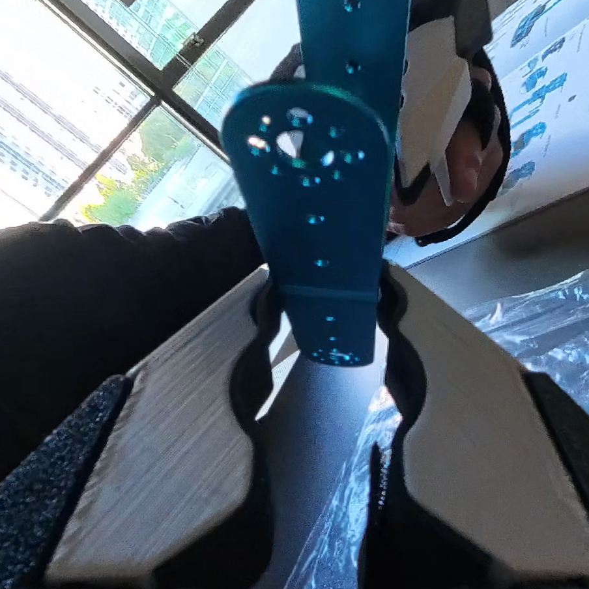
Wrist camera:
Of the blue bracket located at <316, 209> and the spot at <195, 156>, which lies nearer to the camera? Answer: The blue bracket located at <316, 209>
